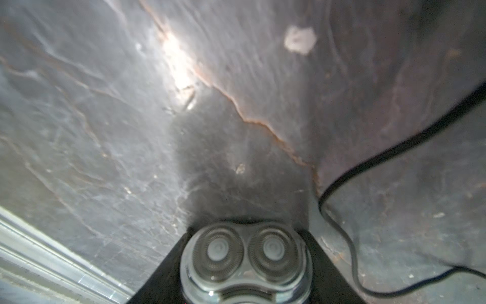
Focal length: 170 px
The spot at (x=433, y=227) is 0.0 centimeters above the work surface.
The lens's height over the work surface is 5.1 centimeters.
